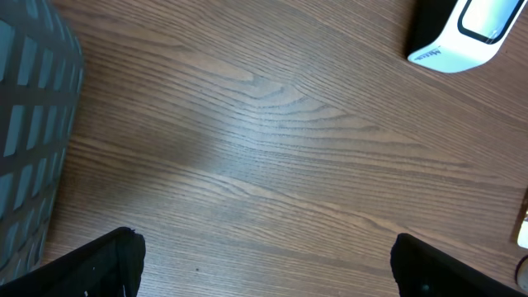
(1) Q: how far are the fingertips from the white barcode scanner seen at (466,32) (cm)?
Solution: roughly 35.2 cm
